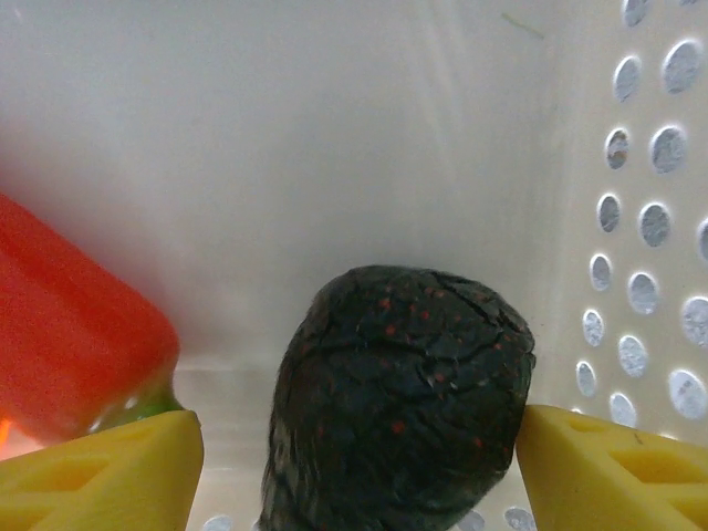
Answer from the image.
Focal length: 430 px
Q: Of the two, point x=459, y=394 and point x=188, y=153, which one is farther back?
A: point x=188, y=153
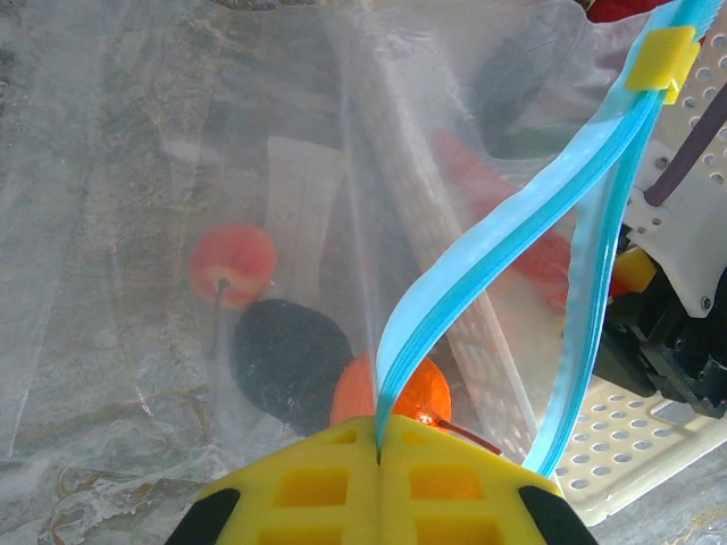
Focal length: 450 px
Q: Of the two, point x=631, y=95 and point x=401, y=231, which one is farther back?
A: point x=401, y=231
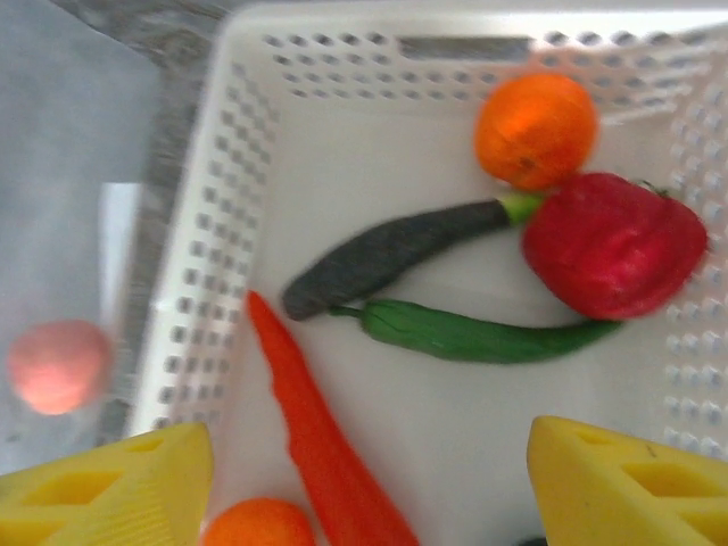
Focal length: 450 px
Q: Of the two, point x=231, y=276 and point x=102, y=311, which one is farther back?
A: point x=102, y=311
